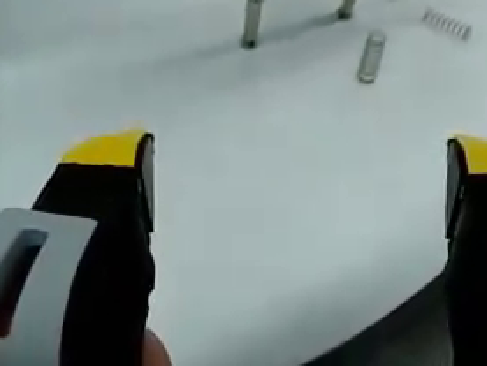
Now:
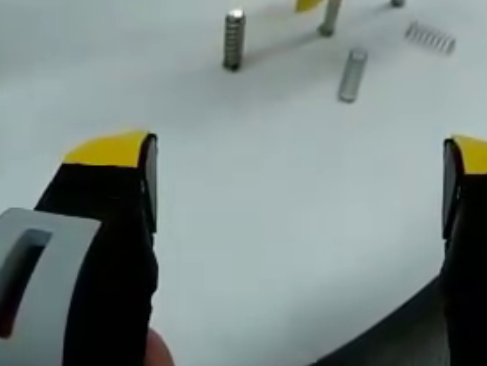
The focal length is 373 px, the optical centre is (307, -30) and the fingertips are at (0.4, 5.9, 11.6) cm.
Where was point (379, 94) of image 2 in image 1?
[393, 79]
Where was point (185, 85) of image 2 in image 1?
[192, 68]
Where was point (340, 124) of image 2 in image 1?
[356, 106]
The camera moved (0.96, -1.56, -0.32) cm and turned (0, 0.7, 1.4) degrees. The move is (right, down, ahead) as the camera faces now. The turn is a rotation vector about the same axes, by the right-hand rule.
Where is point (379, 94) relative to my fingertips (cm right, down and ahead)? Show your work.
Same point in image 1: (393, 79)
Lens distortion: too large to triangulate
Depth by eye ~ 29.8 cm
Right of the camera ~ 6.1 cm
Down from the camera ~ 10.4 cm
Offset = (right, down, depth) - fingertips = (6.1, 10.4, 29.8) - (0.4, 5.9, 11.6) = (5.7, 4.5, 18.2) cm
If I closed now, would that point be between the fingertips? no
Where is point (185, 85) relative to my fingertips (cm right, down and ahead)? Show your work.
Same point in image 1: (192, 68)
Lens distortion: too large to triangulate
Depth by eye ~ 27.4 cm
Right of the camera ~ -9.6 cm
Down from the camera ~ 9.0 cm
Offset = (right, down, depth) - fingertips = (-9.6, 9.0, 27.4) - (0.4, 5.9, 11.6) = (-10.0, 3.1, 15.8) cm
If I closed now, would that point be between the fingertips? no
